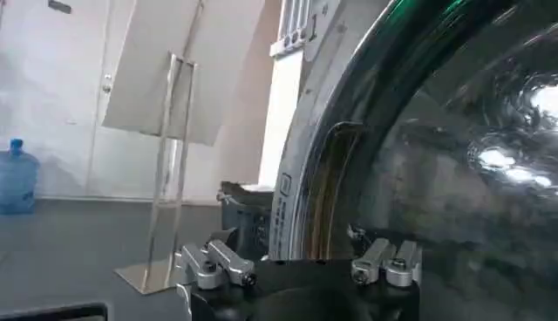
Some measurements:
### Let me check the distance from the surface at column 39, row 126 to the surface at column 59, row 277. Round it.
183 cm.

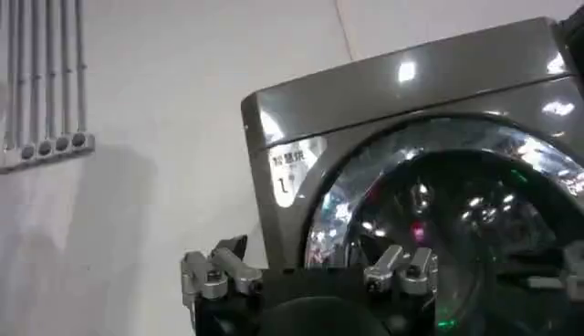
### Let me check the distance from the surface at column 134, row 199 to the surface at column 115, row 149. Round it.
30 cm.

